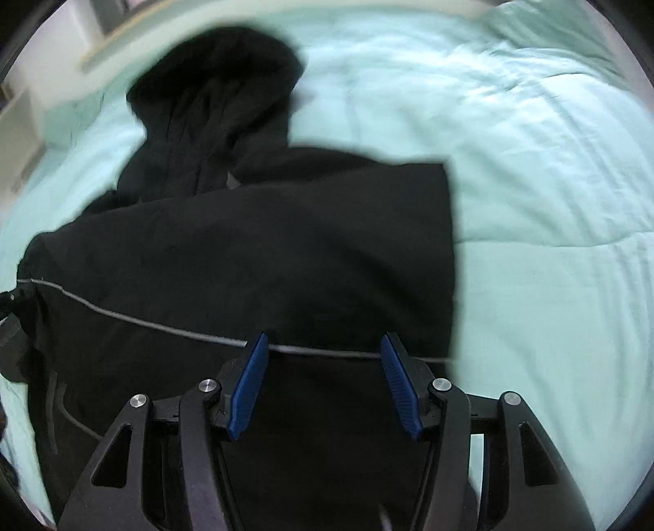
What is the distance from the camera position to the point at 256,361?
97 millimetres

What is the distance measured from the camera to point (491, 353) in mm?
138

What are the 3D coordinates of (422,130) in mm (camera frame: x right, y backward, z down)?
(100, -216, -147)

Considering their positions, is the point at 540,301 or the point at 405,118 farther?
the point at 405,118

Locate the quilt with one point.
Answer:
[551, 204]

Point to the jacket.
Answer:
(285, 244)

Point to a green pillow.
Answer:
(572,24)

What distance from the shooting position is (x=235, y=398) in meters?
0.071

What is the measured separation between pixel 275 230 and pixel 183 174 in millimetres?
141

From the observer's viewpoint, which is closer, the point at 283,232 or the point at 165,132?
the point at 283,232

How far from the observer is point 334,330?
0.437ft

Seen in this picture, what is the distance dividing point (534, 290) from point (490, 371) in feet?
0.246

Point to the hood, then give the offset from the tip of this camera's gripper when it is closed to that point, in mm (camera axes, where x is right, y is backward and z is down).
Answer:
(213,90), offset (-150, -114, -278)

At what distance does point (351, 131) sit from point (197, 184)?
0.526ft

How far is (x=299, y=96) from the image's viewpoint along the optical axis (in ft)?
0.861

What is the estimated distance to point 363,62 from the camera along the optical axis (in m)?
0.281

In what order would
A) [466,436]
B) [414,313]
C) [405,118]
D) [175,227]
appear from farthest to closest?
1. [405,118]
2. [175,227]
3. [414,313]
4. [466,436]

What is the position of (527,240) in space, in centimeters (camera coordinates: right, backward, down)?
(16.9, -16.1, -2.7)

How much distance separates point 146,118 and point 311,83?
24.2 centimetres

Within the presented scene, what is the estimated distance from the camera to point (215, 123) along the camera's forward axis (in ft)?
0.732

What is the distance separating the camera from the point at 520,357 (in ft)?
0.431
